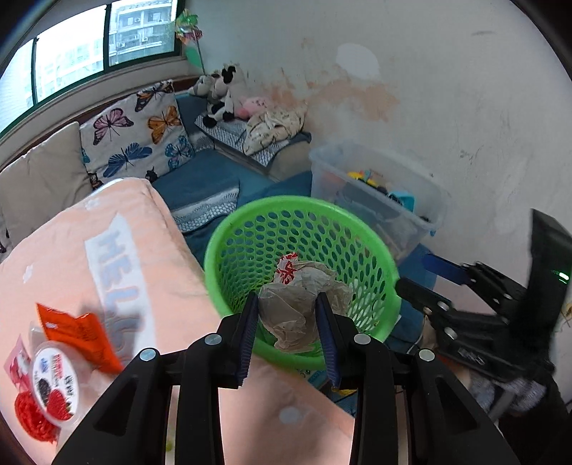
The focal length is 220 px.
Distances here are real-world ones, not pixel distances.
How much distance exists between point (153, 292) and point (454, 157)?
881mm

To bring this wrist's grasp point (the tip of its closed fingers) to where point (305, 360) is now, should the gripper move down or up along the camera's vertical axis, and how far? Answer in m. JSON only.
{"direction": "down", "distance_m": 0.083}

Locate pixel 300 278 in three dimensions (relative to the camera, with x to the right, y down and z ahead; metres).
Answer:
(0.009, 0.021, 0.133)

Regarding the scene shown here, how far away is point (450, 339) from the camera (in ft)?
0.328

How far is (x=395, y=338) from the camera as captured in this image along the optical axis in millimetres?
505

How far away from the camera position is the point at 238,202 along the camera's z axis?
0.821 m

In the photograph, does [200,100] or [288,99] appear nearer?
[288,99]

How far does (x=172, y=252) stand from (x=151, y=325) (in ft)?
0.354

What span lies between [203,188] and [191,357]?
92.4 centimetres

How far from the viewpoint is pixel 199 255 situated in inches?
25.45

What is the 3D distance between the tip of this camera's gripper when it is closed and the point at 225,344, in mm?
60

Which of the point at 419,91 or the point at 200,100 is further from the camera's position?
the point at 200,100

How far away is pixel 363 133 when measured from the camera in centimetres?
76.0

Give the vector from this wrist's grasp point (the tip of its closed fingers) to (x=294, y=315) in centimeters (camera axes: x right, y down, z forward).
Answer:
(0.5, 0.4, -1.5)

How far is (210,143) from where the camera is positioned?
1.165 meters

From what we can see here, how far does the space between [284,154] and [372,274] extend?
2.280 ft

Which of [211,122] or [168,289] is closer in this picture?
[168,289]

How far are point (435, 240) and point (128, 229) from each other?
0.977m

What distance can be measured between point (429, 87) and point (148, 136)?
1190 mm

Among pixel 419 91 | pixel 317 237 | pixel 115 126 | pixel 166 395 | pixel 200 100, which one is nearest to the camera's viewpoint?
pixel 166 395

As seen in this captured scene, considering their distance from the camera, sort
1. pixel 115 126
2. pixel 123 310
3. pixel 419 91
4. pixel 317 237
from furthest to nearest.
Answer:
1. pixel 115 126
2. pixel 419 91
3. pixel 317 237
4. pixel 123 310

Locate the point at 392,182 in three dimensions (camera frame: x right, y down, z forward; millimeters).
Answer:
(418, -236, 763)

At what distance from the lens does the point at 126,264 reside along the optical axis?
0.253 m

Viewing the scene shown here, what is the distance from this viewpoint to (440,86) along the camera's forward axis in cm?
44.1

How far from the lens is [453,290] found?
2.507 ft

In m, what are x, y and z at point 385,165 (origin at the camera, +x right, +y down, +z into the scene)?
(0.388, -0.302, 0.755)

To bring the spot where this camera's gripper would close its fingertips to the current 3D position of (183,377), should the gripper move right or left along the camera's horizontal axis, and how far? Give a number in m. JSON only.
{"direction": "left", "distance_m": 0.032}
